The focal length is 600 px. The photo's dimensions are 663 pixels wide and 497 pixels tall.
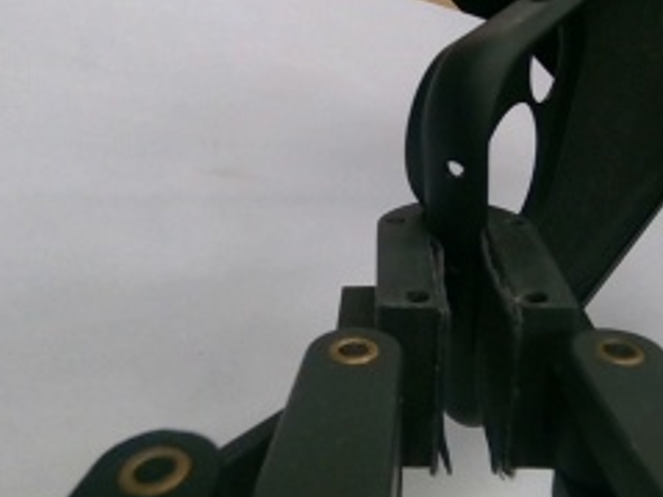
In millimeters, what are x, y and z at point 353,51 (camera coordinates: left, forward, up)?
(-14, 362, 120)

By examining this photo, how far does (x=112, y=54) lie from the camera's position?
0.838 feet

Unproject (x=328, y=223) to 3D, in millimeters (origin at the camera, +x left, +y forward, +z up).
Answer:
(0, 246, 10)

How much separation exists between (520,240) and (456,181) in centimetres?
1.4

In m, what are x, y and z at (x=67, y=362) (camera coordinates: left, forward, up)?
(0.067, 0.163, -0.029)

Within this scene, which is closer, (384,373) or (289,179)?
(384,373)

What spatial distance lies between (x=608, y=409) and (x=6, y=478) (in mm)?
131

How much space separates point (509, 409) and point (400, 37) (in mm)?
376

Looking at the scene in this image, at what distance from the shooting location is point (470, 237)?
9.7 centimetres

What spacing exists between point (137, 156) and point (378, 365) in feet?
0.577

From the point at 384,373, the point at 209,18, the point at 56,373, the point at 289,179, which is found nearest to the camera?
the point at 384,373

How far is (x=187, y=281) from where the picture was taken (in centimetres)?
19.6

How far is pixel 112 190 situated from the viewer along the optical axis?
20.7 centimetres

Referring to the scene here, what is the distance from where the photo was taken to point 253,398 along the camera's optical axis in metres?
0.179

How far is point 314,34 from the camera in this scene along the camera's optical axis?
354 millimetres

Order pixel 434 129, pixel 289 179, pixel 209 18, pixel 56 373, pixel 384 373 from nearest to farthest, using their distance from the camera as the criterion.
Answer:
pixel 384 373
pixel 434 129
pixel 56 373
pixel 289 179
pixel 209 18

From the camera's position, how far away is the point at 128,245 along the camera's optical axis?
0.195 m

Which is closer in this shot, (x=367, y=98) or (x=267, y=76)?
(x=267, y=76)

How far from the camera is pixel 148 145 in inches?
9.04

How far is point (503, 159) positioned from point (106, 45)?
0.737 ft

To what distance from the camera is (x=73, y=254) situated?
0.185m

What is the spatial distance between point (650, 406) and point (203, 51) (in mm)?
271

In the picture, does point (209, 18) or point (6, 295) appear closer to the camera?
point (6, 295)
